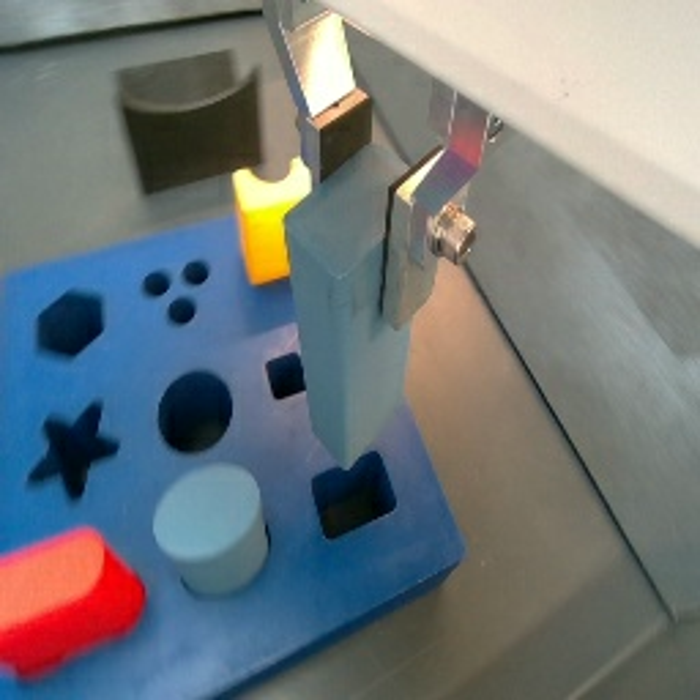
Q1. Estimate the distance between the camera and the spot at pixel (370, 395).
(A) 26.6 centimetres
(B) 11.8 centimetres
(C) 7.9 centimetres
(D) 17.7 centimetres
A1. D

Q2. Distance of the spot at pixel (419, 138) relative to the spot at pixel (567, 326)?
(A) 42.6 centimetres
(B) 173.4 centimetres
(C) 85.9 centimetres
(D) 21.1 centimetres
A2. D

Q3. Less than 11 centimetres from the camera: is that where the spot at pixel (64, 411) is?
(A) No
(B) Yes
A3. A

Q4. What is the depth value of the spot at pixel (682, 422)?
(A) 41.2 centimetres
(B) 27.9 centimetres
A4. B

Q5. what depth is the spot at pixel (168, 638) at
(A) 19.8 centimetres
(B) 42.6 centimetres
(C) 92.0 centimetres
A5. A

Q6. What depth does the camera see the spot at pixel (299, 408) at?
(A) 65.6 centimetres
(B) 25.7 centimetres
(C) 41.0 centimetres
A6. B

